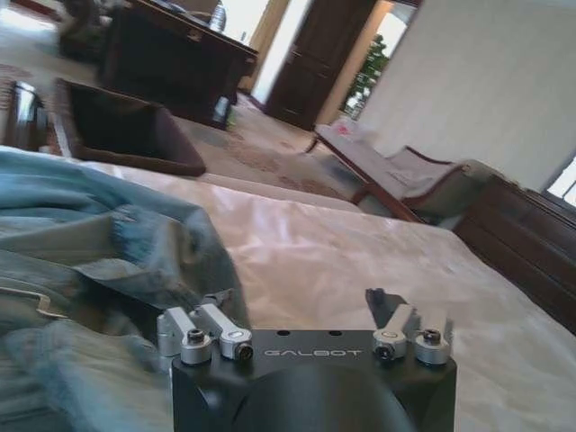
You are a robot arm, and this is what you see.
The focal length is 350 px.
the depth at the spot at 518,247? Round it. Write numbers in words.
two hundred sixty-three centimetres
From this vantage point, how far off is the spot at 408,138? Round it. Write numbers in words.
four hundred one centimetres
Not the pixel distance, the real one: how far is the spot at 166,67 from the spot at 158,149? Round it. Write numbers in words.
two hundred thirty centimetres
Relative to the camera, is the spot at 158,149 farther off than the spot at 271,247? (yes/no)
yes
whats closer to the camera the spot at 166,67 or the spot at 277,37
the spot at 166,67
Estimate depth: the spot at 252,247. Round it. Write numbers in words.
seventy-seven centimetres
